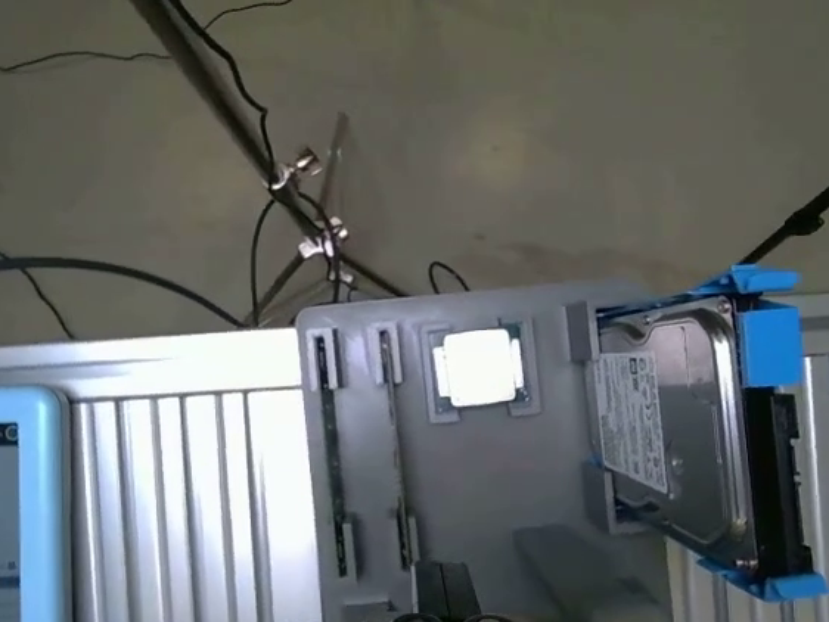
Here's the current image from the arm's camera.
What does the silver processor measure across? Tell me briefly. roughly 4.2cm
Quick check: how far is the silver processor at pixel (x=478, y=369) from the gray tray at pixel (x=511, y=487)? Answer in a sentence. That's roughly 7.5cm.
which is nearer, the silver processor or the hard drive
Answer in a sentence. The closer one is the hard drive.
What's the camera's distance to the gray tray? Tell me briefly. Looks like 34.5cm.
